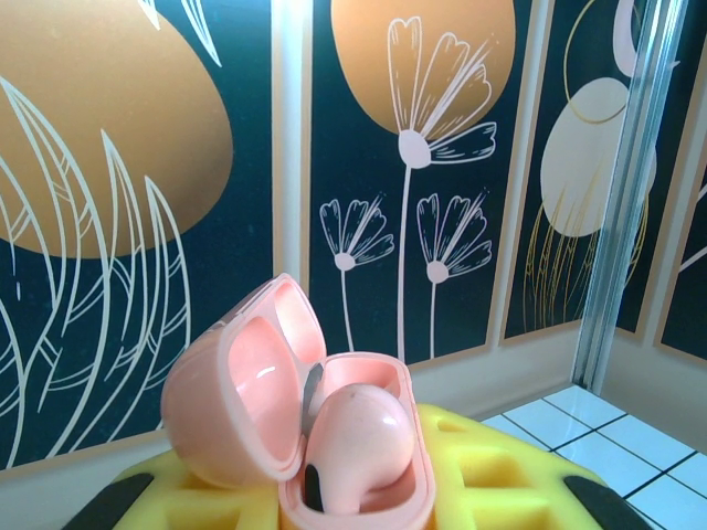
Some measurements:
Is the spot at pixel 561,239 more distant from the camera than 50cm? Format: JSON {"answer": true}
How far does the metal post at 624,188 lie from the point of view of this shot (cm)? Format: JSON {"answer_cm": 73.7}
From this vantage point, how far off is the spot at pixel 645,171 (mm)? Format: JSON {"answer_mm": 718}
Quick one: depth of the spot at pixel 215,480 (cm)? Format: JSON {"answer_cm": 6.0}
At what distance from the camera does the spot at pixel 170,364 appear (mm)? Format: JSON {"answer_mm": 455}
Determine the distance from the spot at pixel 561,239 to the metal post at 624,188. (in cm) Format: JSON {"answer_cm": 14.8}
